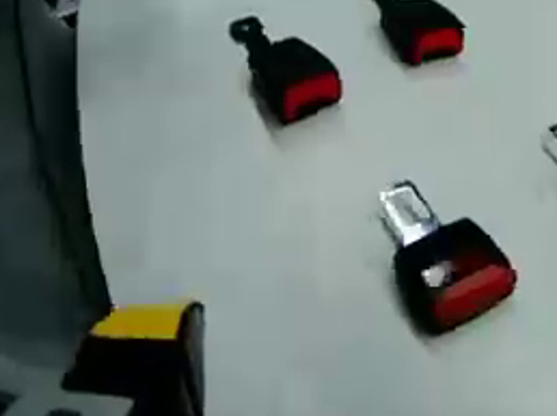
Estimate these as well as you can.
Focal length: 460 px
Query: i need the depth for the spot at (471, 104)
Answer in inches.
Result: 11.1 in
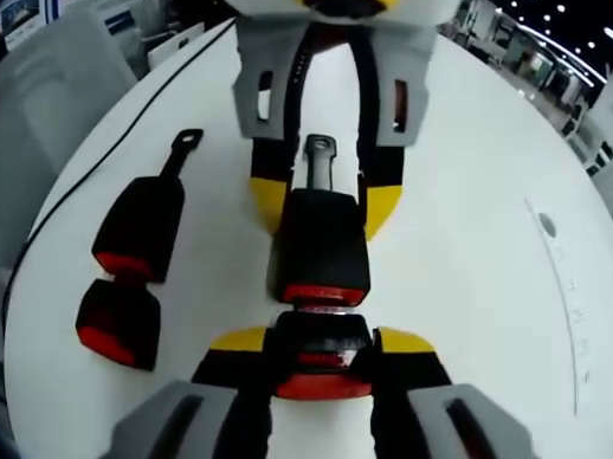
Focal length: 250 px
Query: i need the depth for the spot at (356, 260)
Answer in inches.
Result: 5.2 in
